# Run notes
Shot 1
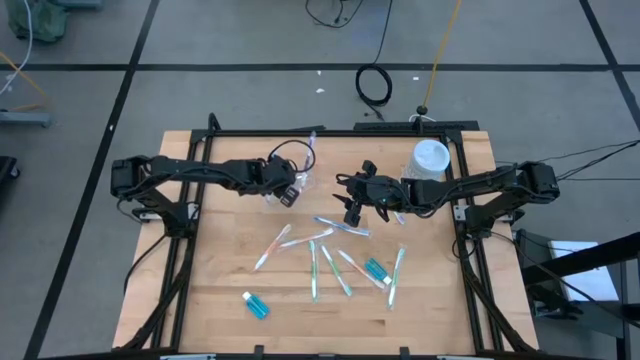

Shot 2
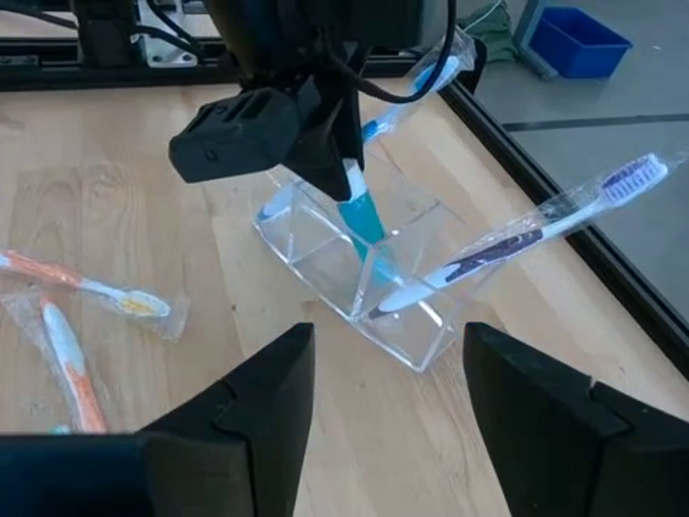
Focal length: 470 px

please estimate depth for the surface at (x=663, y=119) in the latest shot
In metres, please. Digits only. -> 2.594
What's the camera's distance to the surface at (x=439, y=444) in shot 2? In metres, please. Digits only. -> 0.275
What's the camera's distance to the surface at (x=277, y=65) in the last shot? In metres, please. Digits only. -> 0.232
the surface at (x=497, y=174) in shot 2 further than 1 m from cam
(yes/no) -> No
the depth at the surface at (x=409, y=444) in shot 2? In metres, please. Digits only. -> 0.272
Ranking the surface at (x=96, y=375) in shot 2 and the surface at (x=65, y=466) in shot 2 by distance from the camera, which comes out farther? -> surface at (x=96, y=375) in shot 2
